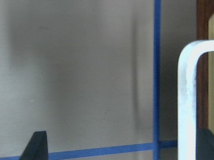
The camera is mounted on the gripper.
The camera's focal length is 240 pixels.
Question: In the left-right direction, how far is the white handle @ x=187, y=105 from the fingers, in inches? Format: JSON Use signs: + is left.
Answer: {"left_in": -2.1}

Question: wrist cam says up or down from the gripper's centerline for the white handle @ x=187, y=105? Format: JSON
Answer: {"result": "up"}

